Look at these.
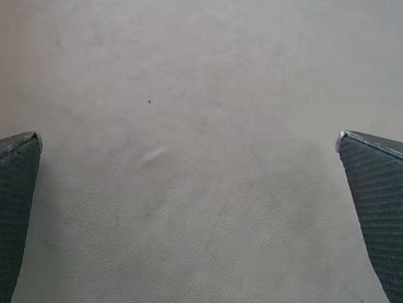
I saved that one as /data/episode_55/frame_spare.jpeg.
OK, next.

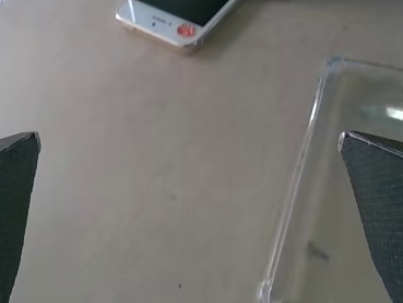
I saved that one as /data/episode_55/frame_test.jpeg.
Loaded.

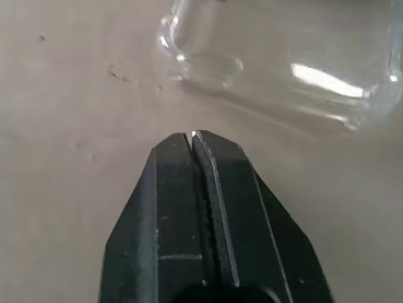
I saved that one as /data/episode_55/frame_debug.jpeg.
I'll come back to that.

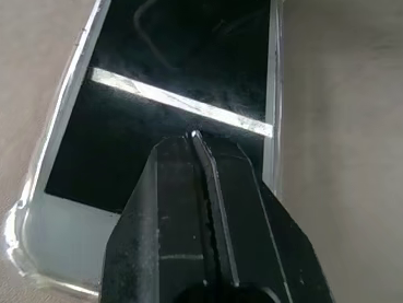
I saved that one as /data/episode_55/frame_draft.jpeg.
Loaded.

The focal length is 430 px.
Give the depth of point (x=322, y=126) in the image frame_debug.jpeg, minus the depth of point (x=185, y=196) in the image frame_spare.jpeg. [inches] 0.8 inches.
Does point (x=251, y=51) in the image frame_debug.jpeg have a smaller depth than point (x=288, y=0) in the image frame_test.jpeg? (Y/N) Y.
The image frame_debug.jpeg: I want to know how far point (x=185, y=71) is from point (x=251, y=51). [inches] 0.7 inches.
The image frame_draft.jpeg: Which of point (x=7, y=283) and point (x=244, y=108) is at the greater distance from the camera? Point (x=244, y=108).
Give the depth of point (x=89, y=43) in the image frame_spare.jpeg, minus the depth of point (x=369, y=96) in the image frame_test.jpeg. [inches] -3.1 inches.
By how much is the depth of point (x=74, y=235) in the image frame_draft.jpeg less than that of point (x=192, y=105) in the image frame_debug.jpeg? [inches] 1.2 inches.
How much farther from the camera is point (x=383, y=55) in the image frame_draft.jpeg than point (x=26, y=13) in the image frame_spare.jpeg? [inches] 0.9 inches.
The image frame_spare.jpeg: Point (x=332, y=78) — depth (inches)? 5.2 inches.
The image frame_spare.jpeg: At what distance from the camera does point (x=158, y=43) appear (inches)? 4.9 inches.
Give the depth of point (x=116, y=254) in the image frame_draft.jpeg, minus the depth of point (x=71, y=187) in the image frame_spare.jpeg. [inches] -1.4 inches.
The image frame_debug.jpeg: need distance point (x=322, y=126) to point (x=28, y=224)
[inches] 3.2 inches.
